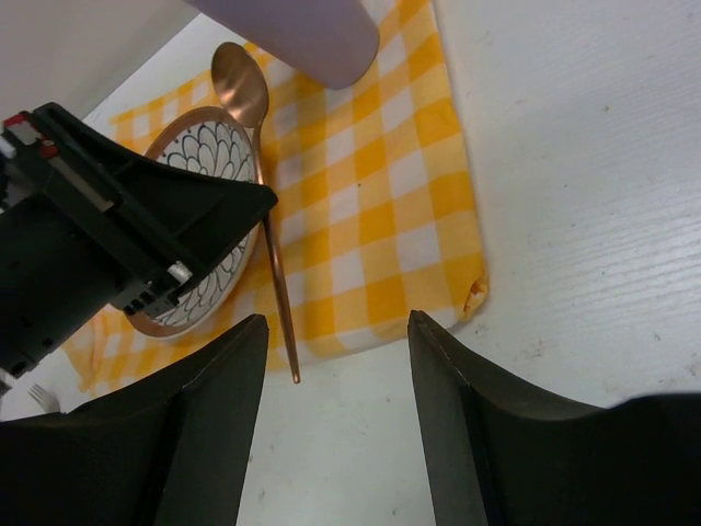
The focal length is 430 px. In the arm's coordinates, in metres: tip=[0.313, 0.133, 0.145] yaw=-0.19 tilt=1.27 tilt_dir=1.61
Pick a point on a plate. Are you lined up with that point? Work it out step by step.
Plate: at (205, 143)
Spot straight below the gripper: (472, 354)
Gap right in the picture ≈ -0.221 m
Gap up in the picture ≈ 0.206 m
Picture right, in the arm's axes = (cos(yaw), sin(yaw)) = (cos(-0.19), sin(-0.19)) = (0.982, -0.189)
Picture up, in the arm's axes = (-sin(yaw), cos(yaw)) = (0.189, 0.982)
Move = gap right * picture right + gap up * picture up = -0.221 * (0.982, -0.189) + 0.206 * (0.189, 0.982) = (-0.178, 0.244) m
Target = tip + move = (0.313, 0.133) + (-0.178, 0.244) = (0.135, 0.377) m
Length of the move = sqrt((-0.178)^2 + 0.244^2) = 0.302 m
Lined up (within 0.02 m)? 0.302 >= 0.02, so no
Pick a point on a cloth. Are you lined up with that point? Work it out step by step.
Cloth: at (366, 159)
Spot straight below the gripper: (472, 354)
Gap right in the picture ≈ -0.052 m
Gap up in the picture ≈ 0.132 m
Picture right, in the arm's axes = (cos(yaw), sin(yaw)) = (cos(-0.19), sin(-0.19)) = (0.982, -0.189)
Picture up, in the arm's axes = (-sin(yaw), cos(yaw)) = (0.189, 0.982)
Move = gap right * picture right + gap up * picture up = -0.052 * (0.982, -0.189) + 0.132 * (0.189, 0.982) = (-0.026, 0.139) m
Target = tip + move = (0.313, 0.133) + (-0.026, 0.139) = (0.287, 0.272) m
Length of the move = sqrt((-0.026)^2 + 0.139^2) = 0.141 m
Lined up (within 0.02 m)? 0.141 >= 0.02, so no
